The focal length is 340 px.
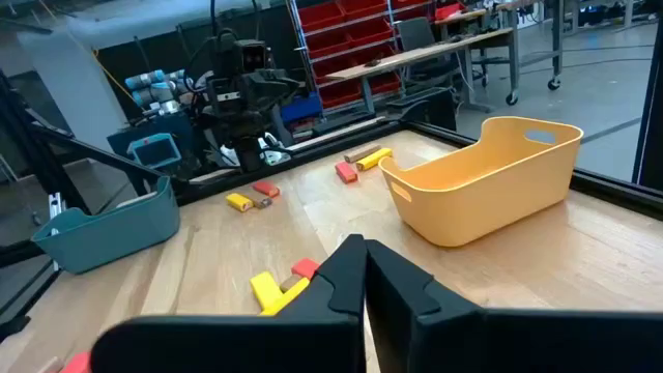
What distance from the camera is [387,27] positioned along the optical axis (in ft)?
12.40

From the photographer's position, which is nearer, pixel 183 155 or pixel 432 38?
pixel 183 155

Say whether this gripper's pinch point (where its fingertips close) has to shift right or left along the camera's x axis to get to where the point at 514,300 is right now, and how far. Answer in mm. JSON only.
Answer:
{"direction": "right", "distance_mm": 141}

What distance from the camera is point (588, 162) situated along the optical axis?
6.747ft

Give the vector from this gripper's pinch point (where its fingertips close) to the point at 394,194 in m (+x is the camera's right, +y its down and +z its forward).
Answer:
(0.061, -0.012, 0.285)

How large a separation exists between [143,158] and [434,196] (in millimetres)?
2583

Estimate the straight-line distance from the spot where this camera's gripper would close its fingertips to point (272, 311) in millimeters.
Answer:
249

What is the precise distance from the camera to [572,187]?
0.41m

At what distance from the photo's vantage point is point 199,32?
11.969 ft

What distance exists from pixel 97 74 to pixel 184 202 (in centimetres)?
420.5

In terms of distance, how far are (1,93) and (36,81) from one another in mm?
4526

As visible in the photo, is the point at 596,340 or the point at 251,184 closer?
the point at 596,340

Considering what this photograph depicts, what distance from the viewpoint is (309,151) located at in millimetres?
768

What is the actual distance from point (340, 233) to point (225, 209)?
0.28m

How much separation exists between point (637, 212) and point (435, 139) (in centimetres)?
38.3

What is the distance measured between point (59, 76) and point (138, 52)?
1.19 metres

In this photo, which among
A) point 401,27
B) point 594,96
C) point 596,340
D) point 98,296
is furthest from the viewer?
point 401,27

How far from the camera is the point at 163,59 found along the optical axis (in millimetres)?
3571

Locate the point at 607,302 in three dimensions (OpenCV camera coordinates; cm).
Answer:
(21.1, 8.7, 25.6)

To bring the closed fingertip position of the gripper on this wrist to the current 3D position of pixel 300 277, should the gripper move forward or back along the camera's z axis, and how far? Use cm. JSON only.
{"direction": "forward", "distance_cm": 26.3}

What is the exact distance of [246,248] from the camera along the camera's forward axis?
47.9cm

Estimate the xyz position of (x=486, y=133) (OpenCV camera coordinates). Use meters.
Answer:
(0.215, -0.078, 0.469)

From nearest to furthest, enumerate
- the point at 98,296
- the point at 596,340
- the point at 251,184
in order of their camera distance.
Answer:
the point at 596,340 < the point at 98,296 < the point at 251,184

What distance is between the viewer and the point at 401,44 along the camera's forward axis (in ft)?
12.28

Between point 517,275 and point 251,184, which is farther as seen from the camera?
point 251,184

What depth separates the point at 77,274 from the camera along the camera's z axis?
21.45 inches

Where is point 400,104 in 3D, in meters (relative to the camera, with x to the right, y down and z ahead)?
(0.497, -0.625, 2.483)
